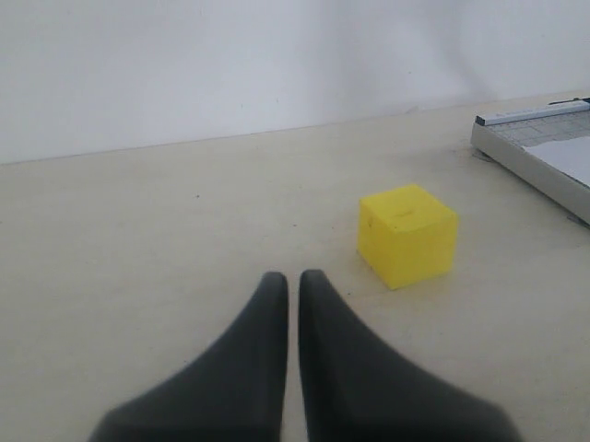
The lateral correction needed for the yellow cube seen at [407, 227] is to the right.
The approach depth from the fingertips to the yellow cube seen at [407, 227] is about 23 centimeters.
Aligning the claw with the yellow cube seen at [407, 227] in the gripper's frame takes 10 centimeters to the right and 8 centimeters down.
